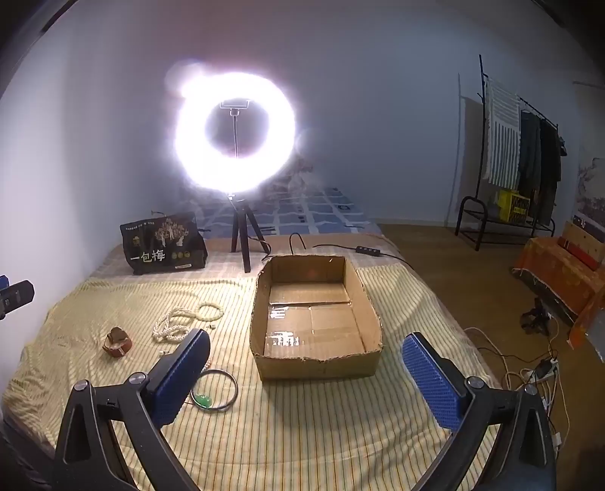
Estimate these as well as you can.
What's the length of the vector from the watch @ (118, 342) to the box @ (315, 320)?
38 cm
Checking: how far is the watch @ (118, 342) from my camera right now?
32 cm
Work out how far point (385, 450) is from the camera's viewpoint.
19 cm
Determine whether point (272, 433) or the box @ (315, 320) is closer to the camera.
point (272, 433)
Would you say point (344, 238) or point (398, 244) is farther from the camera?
point (398, 244)
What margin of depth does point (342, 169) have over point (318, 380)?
143 cm
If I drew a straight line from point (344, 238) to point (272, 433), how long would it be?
62 cm
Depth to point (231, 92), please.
40 cm
